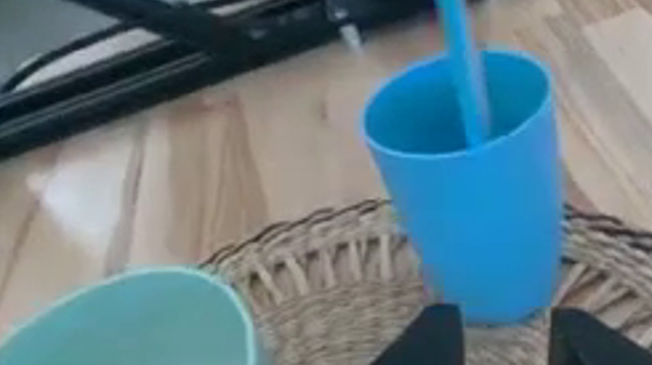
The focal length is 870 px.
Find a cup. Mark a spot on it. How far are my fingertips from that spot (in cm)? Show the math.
Where the fingertips would meet: pixel (515, 338), depth ≈ 10.9 cm
Cup: pixel (480, 193), depth ≈ 32.7 cm
Forward = object depth - fingertip depth = 32.7 - 10.9 = 21.8 cm
Right of the fingertips ≈ 0.8 cm
Down from the fingertips ≈ -1.8 cm
Total distance = √(forward² + right² + down²) = √(21.8² + 0.8² + (-1.8)²) = 21.9 cm
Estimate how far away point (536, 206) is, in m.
0.344
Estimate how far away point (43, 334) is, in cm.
35.7
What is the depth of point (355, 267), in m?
0.452
